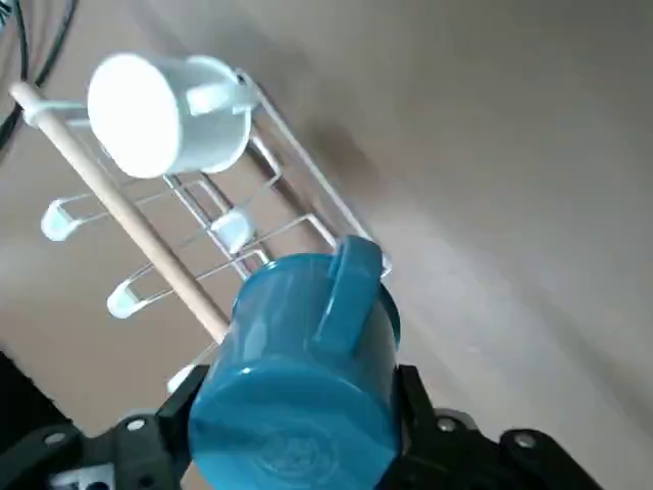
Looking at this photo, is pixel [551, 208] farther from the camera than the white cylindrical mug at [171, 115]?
yes

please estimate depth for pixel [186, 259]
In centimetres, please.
About 42.5cm from the camera.

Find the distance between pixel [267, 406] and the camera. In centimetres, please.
That's 10.9cm.

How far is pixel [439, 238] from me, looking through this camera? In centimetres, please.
I'd estimate 36.1cm.

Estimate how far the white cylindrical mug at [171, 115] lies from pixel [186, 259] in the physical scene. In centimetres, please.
~23.9cm

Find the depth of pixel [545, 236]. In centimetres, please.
I'd say 34.0cm.

